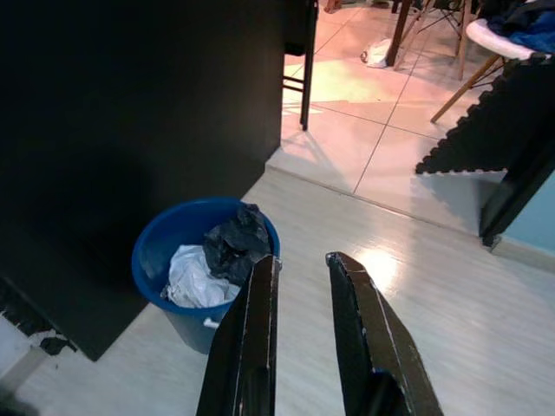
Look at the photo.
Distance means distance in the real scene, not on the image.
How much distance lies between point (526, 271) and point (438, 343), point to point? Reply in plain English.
In the real scene, point (526, 271) and point (438, 343) are separated by 39.8 cm, point to point.
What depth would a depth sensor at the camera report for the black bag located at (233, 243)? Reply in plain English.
The camera sees the black bag located at (233, 243) at a depth of 80.5 cm.
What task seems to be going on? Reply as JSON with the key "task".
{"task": "possibly picking up or dropping off something at the bin"}
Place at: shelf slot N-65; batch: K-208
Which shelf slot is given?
N-65
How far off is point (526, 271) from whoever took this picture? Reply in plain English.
Seen from the camera, point (526, 271) lies at a depth of 105.3 cm.
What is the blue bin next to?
A large dark panel
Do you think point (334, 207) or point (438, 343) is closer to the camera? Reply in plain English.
Looking at point (334, 207) and point (438, 343), what sits nearer the lens is point (438, 343).
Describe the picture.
A black two-fingered gripper points toward a pale floor with a blue bin beside a dark panel, and chairs stand on a tiled area in the background.
